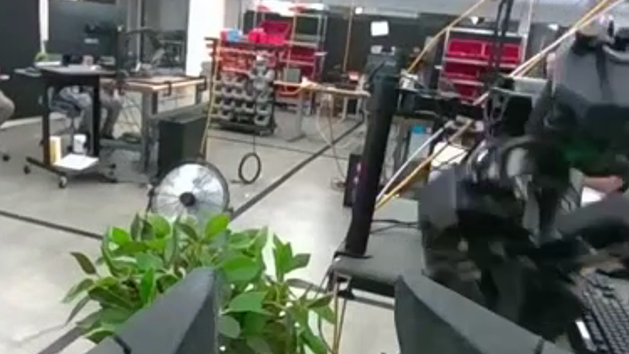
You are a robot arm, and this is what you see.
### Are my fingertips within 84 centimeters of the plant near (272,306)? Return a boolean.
true

